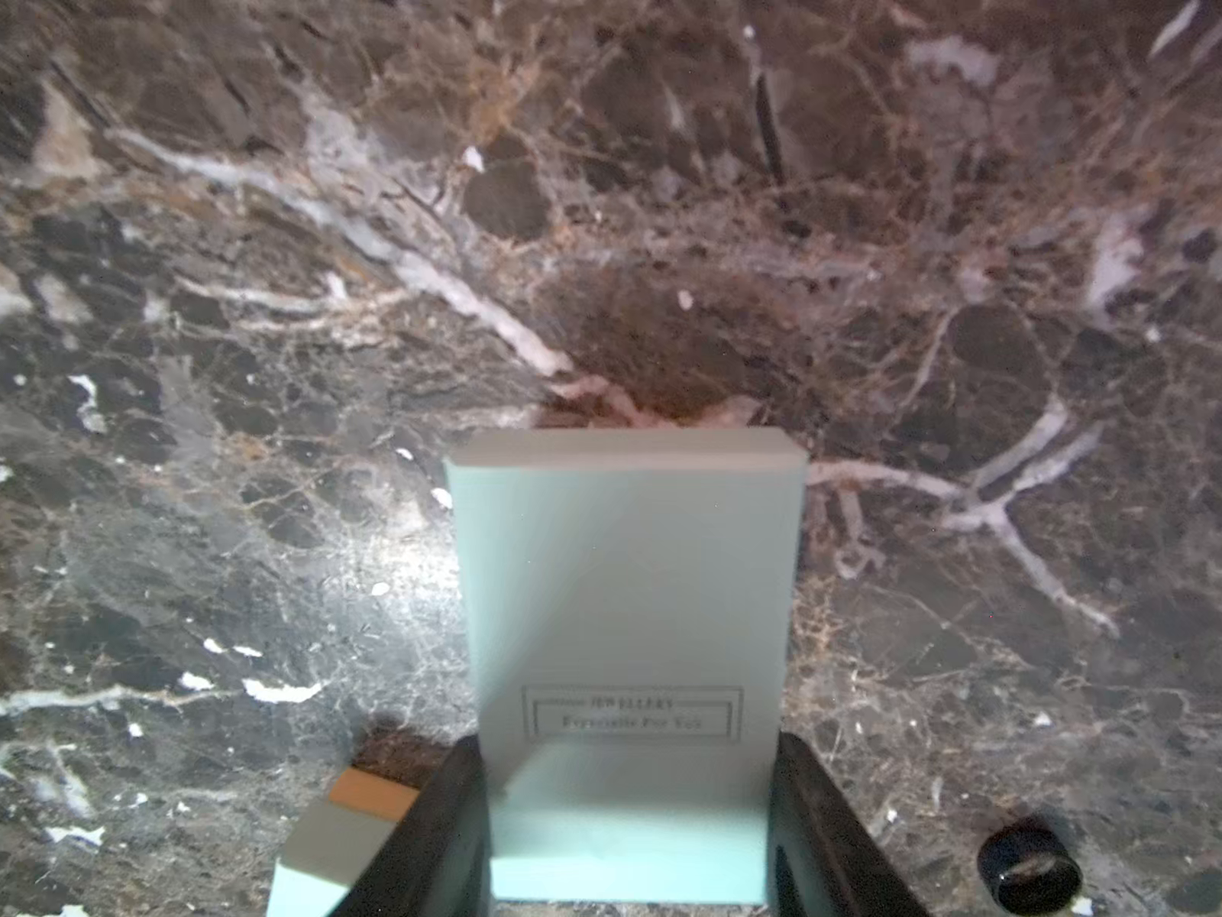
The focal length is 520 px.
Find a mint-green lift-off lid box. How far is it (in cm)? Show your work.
Position in the image: (625, 536)
Edge pixels: (471, 668), (784, 665)
Apparent size = sqrt((784 - 471)^2 + (668 - 665)^2) = 313 px
True size ≈ 4.9 cm
Depth = focal length * true size / apparent size = 520 * 4.9 / 313 = 8.1 cm
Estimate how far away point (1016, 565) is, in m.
0.12
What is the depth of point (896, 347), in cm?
10.3
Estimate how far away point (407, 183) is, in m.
0.10
